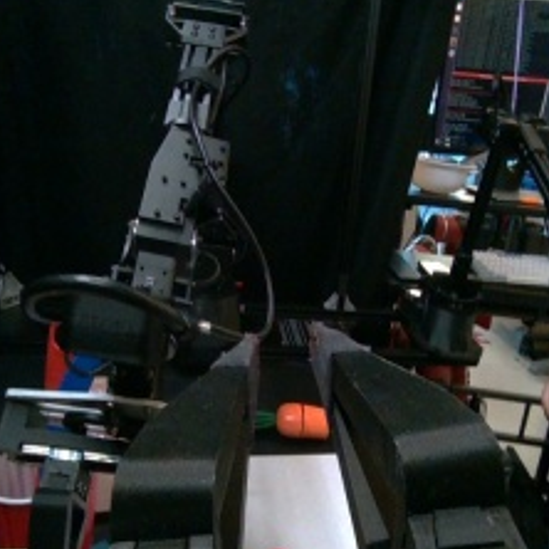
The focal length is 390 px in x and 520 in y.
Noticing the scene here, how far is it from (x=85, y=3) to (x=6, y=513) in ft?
2.476

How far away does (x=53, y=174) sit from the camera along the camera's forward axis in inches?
33.69

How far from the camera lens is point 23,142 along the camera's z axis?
830 mm

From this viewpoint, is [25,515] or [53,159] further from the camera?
[53,159]

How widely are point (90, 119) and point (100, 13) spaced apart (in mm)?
163

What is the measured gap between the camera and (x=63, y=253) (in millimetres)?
895

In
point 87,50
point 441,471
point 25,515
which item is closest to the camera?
point 441,471

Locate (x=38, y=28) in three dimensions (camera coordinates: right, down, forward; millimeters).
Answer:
(-484, -378, 791)

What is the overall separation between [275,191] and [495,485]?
0.878 meters

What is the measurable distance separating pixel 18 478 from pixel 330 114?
77.5 cm

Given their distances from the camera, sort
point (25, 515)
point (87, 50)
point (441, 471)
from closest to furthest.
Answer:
point (441, 471) → point (25, 515) → point (87, 50)

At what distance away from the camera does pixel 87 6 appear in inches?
31.21

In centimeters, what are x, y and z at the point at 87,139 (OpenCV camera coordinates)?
(-41.0, -22.2, 84.9)

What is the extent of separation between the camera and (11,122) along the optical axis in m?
0.813

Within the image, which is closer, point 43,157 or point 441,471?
point 441,471

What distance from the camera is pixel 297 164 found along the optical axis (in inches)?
35.97

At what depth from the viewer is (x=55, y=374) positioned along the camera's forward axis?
0.393m

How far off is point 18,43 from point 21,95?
76 millimetres

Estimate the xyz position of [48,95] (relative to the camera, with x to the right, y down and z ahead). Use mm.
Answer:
(-481, -286, 820)

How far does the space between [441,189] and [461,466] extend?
190.7 cm

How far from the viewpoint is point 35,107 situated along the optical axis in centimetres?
82.3

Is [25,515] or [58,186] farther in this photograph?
[58,186]

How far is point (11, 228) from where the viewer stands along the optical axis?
0.847 m
